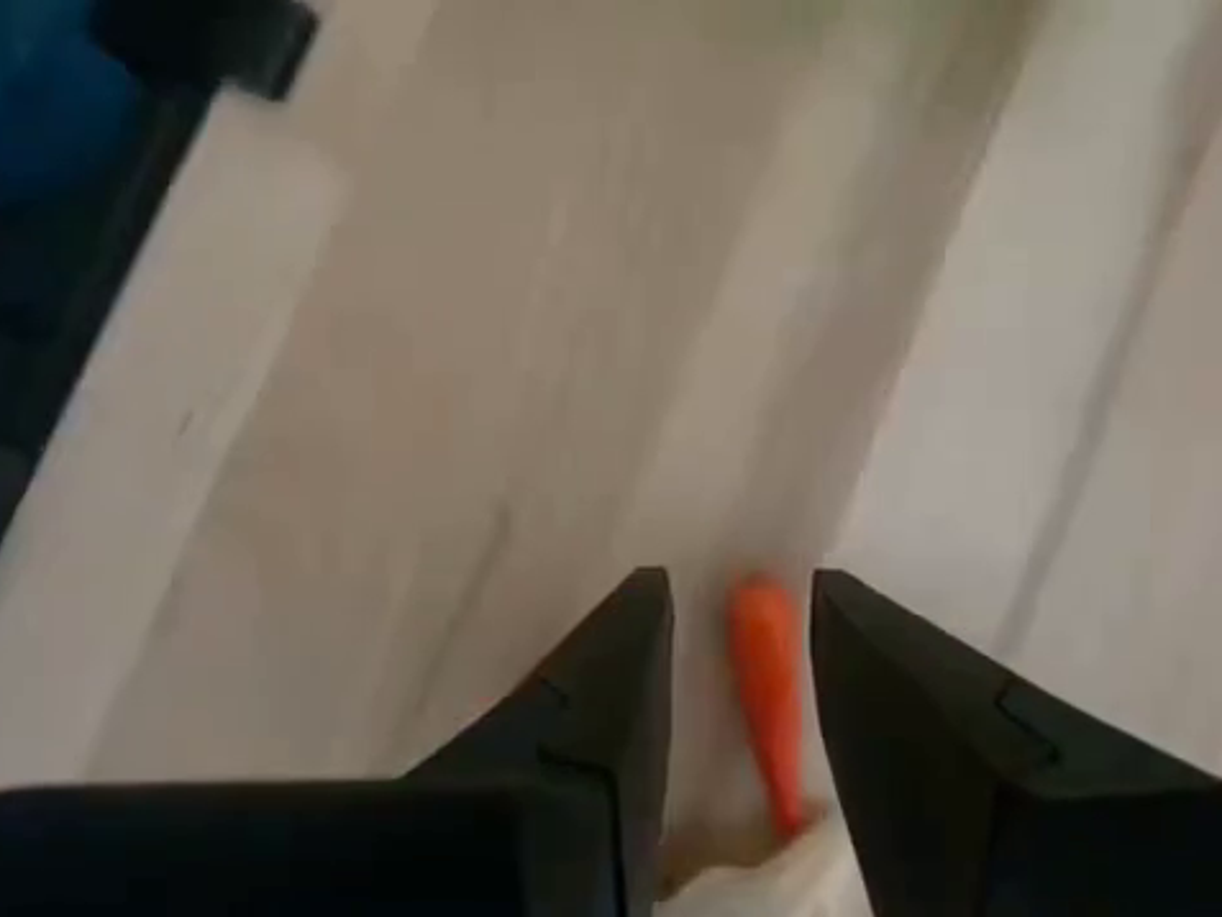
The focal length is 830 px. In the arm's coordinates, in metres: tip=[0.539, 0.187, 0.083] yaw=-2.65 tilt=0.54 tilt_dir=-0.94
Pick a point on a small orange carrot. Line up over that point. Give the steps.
Small orange carrot: pixel (767, 690)
Where the gripper would land: (738, 607)
Error right in the image ≈ 0.005 m
Error up in the image ≈ -0.018 m
Image right, in the arm's axes = (cos(yaw), sin(yaw)) = (cos(-2.65), sin(-2.65)) = (-0.882, -0.472)
Image up, in the arm's axes = (-sin(yaw), cos(yaw)) = (0.472, -0.882)
Move = error right × image right + error up × image up = 0.005 × (-0.882, -0.472) + (-0.018) × (0.472, -0.882) = (-0.013, 0.014) m
New position = tip + move = (0.539, 0.187) + (-0.013, 0.014) = (0.526, 0.201) m
Length of the move = √((-0.013)² + 0.014²) = 0.019 m
Already lined up (within 0.02 m)? 0.019 < 0.02, so yes
